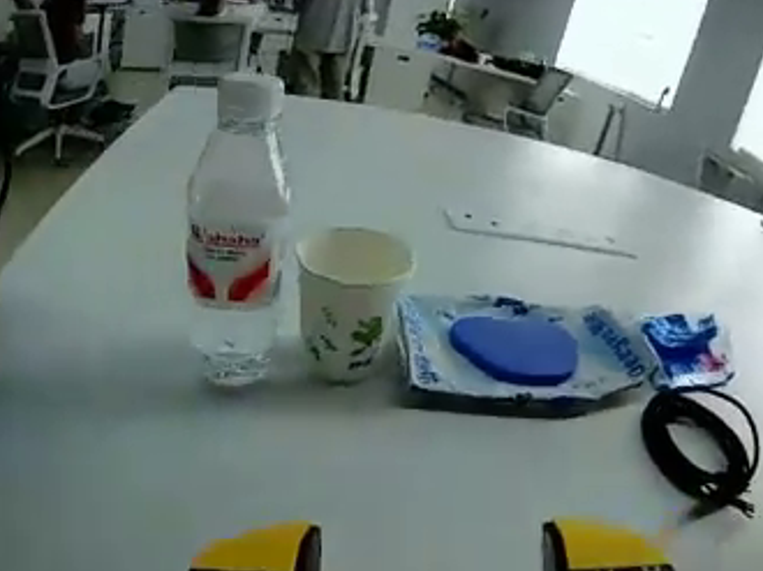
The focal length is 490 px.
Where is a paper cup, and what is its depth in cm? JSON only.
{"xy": [352, 303], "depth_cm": 26.2}
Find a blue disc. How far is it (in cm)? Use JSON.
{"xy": [509, 347], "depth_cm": 36.3}
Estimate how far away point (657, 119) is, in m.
3.10
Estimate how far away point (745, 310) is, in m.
0.62
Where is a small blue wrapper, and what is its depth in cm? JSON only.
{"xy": [685, 345], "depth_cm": 43.1}
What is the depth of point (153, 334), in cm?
29.1
